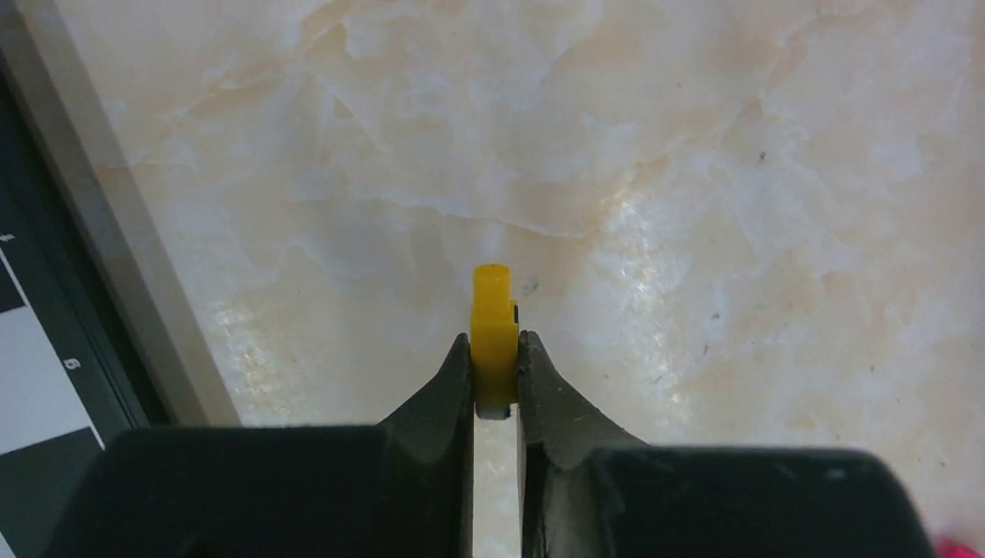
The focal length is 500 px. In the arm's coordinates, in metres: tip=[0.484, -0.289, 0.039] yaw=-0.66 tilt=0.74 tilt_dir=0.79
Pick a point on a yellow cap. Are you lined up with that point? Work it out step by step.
Yellow cap: pixel (494, 342)
Where the gripper would land if it went straight down: (495, 331)
Offset right in the picture ~ -0.004 m
Offset up in the picture ~ 0.008 m, ignoring height (the point only appears below the landing spot because of the viewpoint)
Picture right, in the arm's axes = (cos(yaw), sin(yaw)) = (cos(-0.66), sin(-0.66)) = (0.790, -0.613)
Picture up, in the arm's axes = (-sin(yaw), cos(yaw)) = (0.613, 0.790)
Move = offset right * picture right + offset up * picture up = -0.004 * (0.790, -0.613) + 0.008 * (0.613, 0.790) = (0.002, 0.009) m
New position = tip + move = (0.484, -0.289) + (0.002, 0.009) = (0.486, -0.280) m
Length of the move = sqrt(0.002**2 + 0.009**2) = 0.009 m
Lined up (within 0.02 m)? 0.009 < 0.02, so yes
